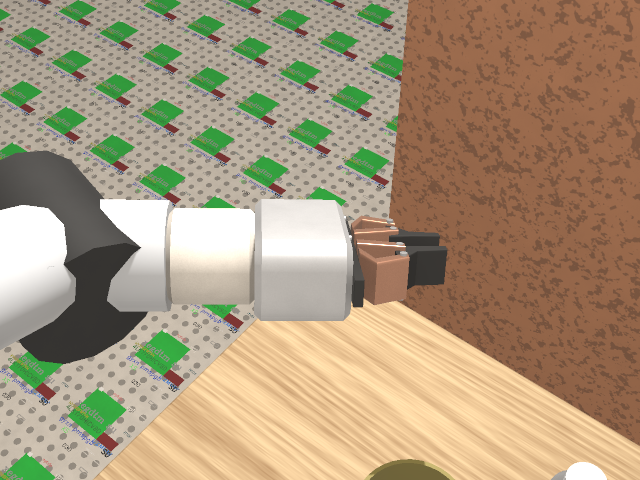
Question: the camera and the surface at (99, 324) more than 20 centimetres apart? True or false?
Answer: true

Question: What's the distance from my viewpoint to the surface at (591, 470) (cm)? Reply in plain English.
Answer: Roughly 61.7 centimetres.

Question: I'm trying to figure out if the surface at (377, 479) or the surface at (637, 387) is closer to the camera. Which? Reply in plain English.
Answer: The surface at (377, 479) is closer.

